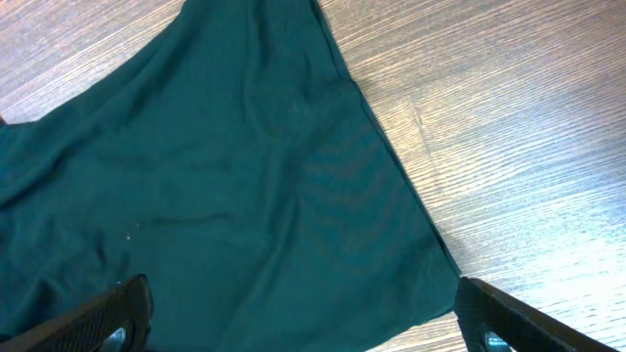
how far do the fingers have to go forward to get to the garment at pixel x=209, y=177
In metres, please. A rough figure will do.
0.22
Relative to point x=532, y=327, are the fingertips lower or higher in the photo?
higher
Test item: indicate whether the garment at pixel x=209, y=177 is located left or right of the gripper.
left
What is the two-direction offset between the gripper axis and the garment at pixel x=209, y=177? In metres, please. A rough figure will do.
left by 0.10; down by 0.06
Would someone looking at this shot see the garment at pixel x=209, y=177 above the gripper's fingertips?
yes
